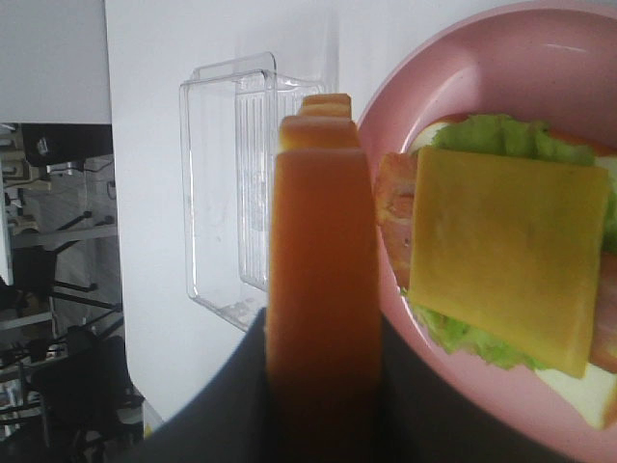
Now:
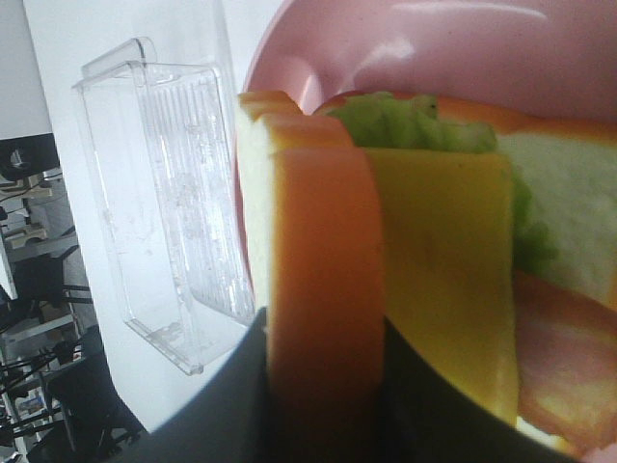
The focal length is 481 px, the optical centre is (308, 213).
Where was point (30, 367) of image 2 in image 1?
[2, 361]
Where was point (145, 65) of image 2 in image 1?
[275, 75]
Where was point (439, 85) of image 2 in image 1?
[542, 117]
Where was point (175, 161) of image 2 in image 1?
[260, 160]
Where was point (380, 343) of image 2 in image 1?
on the gripper
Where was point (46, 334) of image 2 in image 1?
[22, 329]
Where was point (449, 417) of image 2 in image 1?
on the gripper
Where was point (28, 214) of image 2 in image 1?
[21, 205]
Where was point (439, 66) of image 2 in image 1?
[544, 103]
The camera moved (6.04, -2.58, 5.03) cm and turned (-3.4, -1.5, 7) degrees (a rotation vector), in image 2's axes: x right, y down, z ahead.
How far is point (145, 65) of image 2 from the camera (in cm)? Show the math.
Same point in image 1: (275, 75)
Lens distortion: small
Without the rotation = (275, 75) rotated by (3.4, 1.5, -7) degrees = (269, 48)
Shift in x = 269 - 145 = 124 px
Pixels from centre = 269 - 308 = -39 px
Depth = (focal length * move right - pixels from centre * move ahead) / shift = (481 * 6.04 - (-39) * 5.03) / 124 = (2905.24 - (-196.17)) / 124 = 3101.41 / 124 = 25.0 cm
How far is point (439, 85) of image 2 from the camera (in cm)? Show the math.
Same point in image 1: (542, 117)
Lens distortion: small
Without the rotation = (542, 117) rotated by (3.4, 1.5, -7) degrees = (546, 56)
Shift in x = 546 - 439 = 107 px
Pixels from centre = 546 - 308 = 238 px
Depth = (focal length * move right - pixels from centre * move ahead) / shift = (481 * 6.04 - 238 * 5.03) / 107 = (2905.24 - 1197.14) / 107 = 1708.1 / 107 = 16.0 cm
